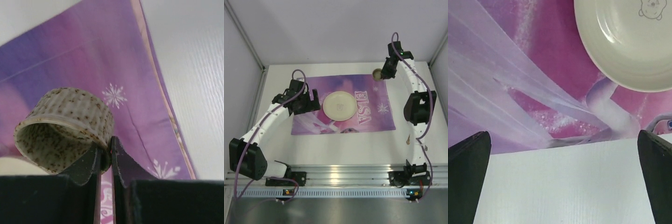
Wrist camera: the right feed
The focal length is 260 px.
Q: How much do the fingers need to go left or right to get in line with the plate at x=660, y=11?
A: 4.2 inches right
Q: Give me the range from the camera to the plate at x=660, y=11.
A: 11.1 inches
